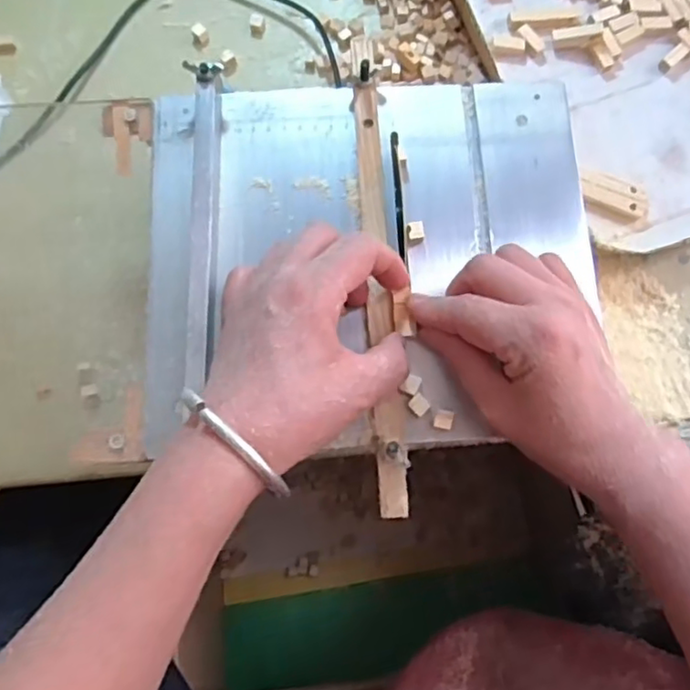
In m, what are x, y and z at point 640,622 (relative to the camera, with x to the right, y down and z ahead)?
(0.164, 0.153, 0.348)

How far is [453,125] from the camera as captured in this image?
1.270 feet

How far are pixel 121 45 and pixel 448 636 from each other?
0.515 m

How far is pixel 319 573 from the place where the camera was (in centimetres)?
69.2

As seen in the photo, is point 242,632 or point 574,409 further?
point 242,632

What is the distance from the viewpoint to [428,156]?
383 millimetres

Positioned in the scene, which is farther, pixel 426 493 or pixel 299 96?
pixel 426 493

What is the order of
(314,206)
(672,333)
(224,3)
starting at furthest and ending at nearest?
(224,3) → (672,333) → (314,206)

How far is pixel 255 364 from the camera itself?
0.284 meters

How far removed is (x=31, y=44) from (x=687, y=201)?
53.8cm

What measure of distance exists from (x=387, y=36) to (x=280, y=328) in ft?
1.064

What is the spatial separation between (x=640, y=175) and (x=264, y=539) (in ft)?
1.743

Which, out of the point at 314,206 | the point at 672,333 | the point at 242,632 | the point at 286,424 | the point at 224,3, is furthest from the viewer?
the point at 242,632

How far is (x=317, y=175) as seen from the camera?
38.2 centimetres

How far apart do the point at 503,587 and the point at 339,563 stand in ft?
0.588

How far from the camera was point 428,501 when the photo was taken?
0.713 m

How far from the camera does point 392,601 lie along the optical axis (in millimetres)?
685

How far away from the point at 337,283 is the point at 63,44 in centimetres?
37.7

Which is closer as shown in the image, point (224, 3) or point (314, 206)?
point (314, 206)

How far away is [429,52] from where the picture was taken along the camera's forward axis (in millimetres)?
486

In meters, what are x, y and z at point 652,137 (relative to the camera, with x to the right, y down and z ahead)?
(0.241, -0.163, 0.467)

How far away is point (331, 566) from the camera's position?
0.694 m

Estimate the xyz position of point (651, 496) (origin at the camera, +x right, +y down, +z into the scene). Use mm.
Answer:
(141, 69, 283)
